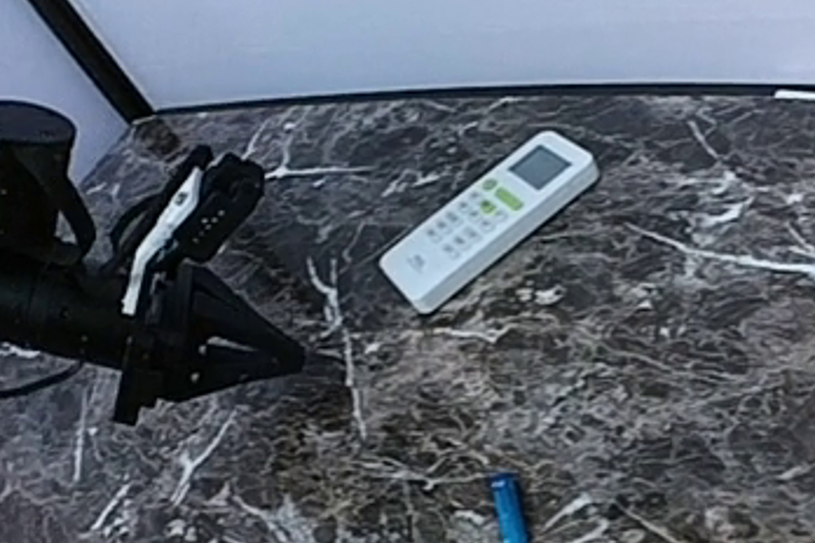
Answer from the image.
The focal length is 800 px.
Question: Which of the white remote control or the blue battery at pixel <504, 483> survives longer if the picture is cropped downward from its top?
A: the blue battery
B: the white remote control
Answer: A

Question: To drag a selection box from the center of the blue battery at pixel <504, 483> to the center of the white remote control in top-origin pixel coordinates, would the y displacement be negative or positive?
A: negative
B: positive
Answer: A

